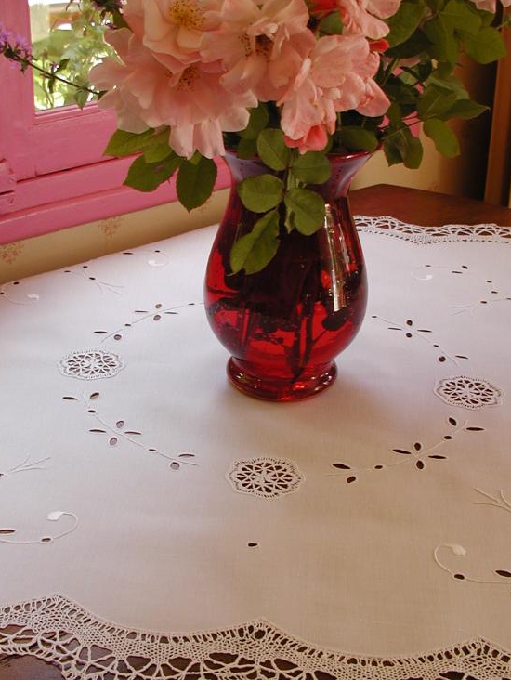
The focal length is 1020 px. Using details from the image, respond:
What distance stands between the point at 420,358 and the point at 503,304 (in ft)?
0.67

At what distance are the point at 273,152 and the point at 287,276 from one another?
0.16 metres

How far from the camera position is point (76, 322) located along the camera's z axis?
1261 millimetres

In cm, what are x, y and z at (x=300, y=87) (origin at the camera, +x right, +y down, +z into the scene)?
(3, -19, 75)

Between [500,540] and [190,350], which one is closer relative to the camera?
[500,540]

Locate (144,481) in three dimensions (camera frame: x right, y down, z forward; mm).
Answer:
(-104, 133, 958)

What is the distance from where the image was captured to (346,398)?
1.10m

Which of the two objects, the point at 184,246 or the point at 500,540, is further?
the point at 184,246

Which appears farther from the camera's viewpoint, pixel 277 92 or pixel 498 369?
pixel 498 369

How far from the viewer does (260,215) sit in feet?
3.25

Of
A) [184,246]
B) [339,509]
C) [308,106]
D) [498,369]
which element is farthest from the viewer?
[184,246]

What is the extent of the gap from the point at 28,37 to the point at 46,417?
597 mm

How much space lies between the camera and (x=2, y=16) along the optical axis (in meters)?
1.33

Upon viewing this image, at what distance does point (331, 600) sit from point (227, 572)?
0.09m

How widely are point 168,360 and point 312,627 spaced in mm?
462

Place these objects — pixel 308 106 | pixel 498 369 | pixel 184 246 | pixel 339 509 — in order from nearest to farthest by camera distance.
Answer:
pixel 308 106 → pixel 339 509 → pixel 498 369 → pixel 184 246

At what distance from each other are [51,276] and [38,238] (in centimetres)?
13

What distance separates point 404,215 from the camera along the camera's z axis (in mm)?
1632

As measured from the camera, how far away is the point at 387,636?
2.55 feet

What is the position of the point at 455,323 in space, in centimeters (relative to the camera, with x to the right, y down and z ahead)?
(25, -2, 127)

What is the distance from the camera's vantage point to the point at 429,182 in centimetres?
225

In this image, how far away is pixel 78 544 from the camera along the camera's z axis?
870 millimetres

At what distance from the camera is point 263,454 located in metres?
1.00
